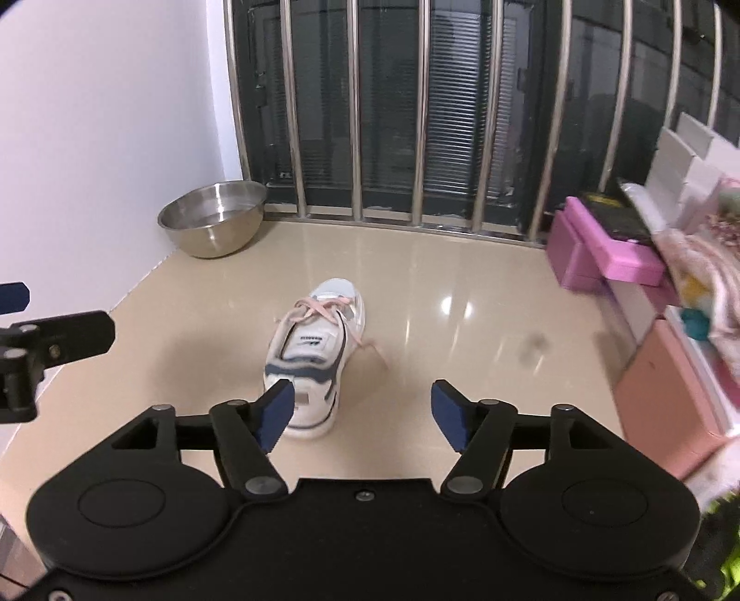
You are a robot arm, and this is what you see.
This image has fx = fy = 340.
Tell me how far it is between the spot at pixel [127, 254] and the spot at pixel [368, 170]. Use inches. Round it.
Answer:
21 inches.
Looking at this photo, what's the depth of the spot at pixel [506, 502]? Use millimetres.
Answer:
49 millimetres.
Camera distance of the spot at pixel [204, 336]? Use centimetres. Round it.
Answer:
46 centimetres.
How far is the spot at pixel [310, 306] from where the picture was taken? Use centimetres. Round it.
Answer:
36 centimetres.
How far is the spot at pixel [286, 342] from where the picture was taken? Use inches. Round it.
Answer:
13 inches.
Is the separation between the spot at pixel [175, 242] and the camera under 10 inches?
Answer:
No.
